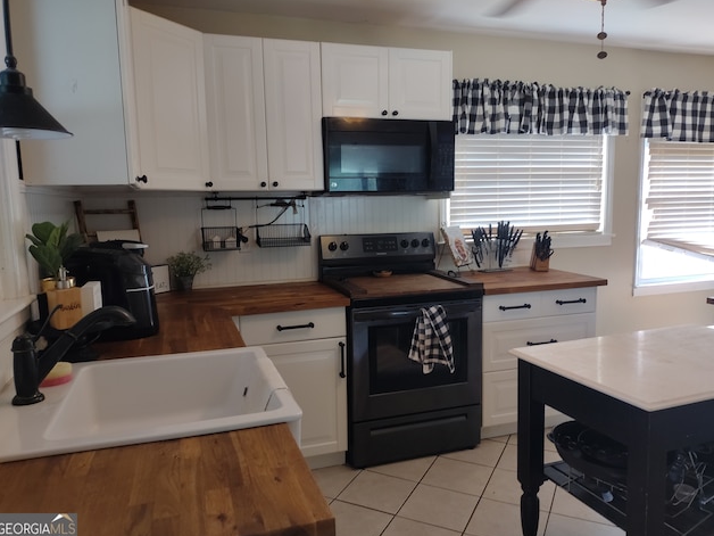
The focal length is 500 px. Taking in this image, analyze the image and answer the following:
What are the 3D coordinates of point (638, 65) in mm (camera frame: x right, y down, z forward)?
(1988, -1429, 3526)

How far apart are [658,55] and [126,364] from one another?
396 cm

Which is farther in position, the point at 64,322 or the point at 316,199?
the point at 316,199

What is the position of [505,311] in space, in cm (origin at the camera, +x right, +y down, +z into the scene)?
(82, 24, 275)

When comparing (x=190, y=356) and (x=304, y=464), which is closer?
(x=304, y=464)

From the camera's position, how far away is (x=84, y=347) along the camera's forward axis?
152 cm

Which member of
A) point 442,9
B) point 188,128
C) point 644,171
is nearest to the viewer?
point 188,128

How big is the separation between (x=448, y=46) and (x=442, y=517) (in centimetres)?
264

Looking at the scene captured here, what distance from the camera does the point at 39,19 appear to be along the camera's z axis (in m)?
1.73

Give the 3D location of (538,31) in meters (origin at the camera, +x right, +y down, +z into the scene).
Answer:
(1.14, -1.49, 3.14)

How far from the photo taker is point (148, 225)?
8.89ft

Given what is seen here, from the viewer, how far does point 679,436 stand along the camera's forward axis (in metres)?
1.34

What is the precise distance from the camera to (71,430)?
3.89ft

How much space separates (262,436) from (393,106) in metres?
2.14

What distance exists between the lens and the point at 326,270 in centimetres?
296

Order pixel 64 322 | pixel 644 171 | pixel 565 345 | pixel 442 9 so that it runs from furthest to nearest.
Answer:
1. pixel 644 171
2. pixel 442 9
3. pixel 565 345
4. pixel 64 322

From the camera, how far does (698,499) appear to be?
152 cm

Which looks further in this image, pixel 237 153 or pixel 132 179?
pixel 237 153

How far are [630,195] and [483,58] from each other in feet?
4.94

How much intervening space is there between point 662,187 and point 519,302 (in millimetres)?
1867

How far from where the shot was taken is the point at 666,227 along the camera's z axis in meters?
3.79

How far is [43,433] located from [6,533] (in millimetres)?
307

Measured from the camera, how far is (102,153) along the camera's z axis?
1.84m
